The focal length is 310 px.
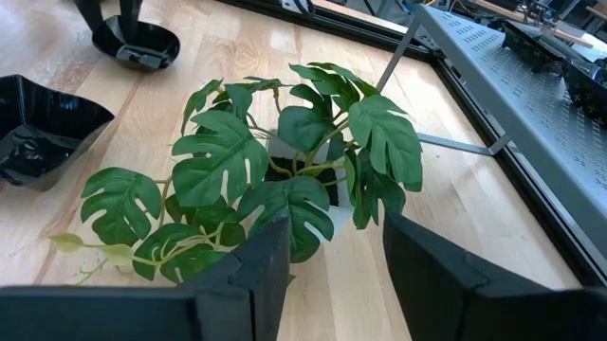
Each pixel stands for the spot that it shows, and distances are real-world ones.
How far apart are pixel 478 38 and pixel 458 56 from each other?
66 mm

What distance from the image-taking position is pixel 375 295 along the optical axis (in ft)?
0.82

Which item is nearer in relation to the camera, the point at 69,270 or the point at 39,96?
the point at 69,270

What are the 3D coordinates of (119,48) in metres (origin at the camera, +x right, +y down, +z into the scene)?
(-0.205, -0.137, 0.338)

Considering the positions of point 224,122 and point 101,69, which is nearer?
point 224,122

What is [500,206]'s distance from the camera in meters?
0.38

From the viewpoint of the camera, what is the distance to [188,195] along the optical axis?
161mm

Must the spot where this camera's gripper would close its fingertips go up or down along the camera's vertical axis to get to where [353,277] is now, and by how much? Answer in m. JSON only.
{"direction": "down", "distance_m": 0.068}

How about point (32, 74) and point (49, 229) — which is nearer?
point (49, 229)

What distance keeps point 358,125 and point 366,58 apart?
449 mm

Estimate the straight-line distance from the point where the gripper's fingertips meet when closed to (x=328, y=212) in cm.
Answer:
8.4

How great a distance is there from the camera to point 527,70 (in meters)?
0.26

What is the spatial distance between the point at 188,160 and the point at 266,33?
40.6 centimetres

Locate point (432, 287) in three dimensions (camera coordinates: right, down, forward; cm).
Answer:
(3.0, 2.7, 7.2)

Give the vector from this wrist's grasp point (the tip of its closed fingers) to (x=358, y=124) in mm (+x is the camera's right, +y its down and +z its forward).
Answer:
(17, -43, 51)

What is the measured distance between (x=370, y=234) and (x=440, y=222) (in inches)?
3.72

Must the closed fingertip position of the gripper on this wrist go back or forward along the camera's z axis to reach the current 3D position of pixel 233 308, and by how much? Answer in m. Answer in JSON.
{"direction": "back", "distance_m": 0.060}

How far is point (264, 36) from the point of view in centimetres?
49.0

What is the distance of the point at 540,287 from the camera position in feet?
0.19

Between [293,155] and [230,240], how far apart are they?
0.214 ft

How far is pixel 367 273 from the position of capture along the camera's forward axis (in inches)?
10.27

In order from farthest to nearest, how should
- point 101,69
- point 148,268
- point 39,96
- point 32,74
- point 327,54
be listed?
point 327,54
point 101,69
point 32,74
point 39,96
point 148,268

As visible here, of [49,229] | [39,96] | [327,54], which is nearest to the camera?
[49,229]

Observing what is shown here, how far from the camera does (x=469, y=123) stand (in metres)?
0.52

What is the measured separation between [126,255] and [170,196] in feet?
0.15

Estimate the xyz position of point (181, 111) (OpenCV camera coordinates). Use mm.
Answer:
(-128, -63, 319)

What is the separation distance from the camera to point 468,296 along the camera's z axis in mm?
59
